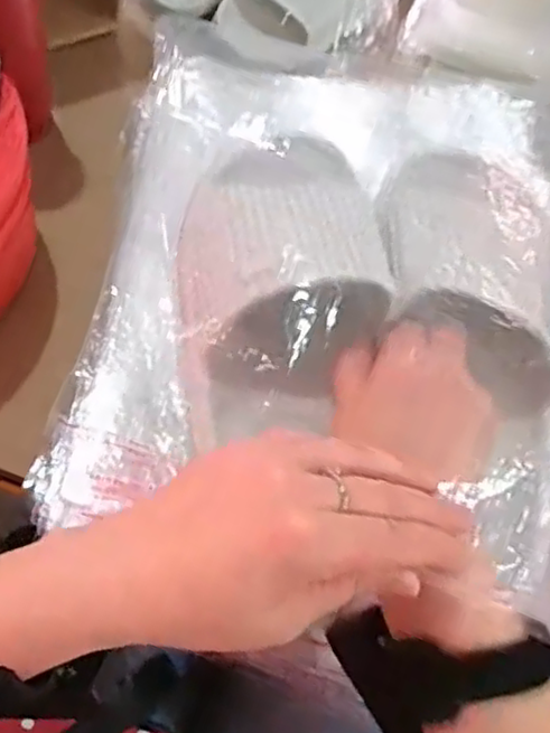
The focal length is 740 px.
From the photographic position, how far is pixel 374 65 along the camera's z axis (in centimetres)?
77.3

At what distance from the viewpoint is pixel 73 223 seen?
602 mm

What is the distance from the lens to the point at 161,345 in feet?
1.634

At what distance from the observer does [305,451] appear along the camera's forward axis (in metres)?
0.310

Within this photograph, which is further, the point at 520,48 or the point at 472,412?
the point at 520,48

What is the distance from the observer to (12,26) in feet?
1.828

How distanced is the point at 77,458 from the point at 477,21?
2.060 ft

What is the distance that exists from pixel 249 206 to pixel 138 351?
5.10 inches

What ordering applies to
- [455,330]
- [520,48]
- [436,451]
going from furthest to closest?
1. [520,48]
2. [455,330]
3. [436,451]

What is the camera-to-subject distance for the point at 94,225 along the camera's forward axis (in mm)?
608

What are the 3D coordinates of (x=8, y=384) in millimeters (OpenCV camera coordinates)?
(-201, 14, 525)

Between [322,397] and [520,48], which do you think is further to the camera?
[520,48]

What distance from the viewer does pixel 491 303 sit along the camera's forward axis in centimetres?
41.7

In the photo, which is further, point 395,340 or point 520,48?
point 520,48

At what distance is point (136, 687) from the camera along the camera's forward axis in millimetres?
525

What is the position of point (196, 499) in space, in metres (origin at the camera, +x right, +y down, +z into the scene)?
(-0.033, 0.053, 0.290)

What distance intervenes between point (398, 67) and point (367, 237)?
429 millimetres

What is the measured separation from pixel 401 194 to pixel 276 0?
381 mm

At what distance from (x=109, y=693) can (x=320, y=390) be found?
0.956 ft

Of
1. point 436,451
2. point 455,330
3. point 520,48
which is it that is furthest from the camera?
point 520,48

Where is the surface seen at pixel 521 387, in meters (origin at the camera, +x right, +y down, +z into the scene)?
(0.131, 0.013, 0.435)

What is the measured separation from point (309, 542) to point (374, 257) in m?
0.196

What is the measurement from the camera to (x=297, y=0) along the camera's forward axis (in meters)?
0.749
